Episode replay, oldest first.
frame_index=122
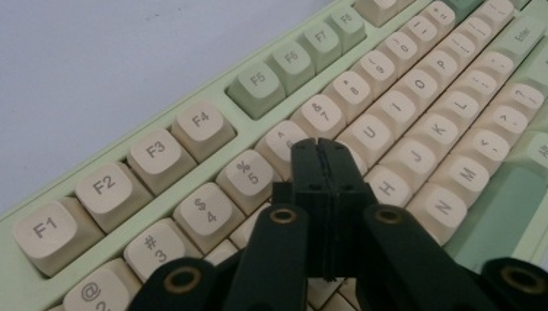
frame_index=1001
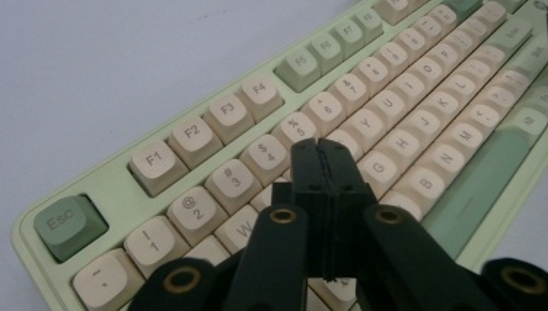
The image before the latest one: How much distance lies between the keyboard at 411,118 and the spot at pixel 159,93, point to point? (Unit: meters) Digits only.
0.126
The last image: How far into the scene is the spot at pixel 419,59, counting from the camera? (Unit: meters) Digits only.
0.180
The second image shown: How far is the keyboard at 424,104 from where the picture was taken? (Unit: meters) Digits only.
0.163
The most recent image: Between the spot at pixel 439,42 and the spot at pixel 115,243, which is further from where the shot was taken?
spot at pixel 439,42
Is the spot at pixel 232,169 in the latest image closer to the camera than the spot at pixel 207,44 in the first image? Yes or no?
Yes
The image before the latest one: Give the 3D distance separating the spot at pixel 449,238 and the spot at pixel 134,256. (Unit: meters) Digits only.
0.106
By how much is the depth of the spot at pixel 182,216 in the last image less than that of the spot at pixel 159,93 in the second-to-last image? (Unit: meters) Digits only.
0.048
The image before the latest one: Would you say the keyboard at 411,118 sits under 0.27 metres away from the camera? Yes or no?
Yes
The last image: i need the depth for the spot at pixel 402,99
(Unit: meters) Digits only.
0.164
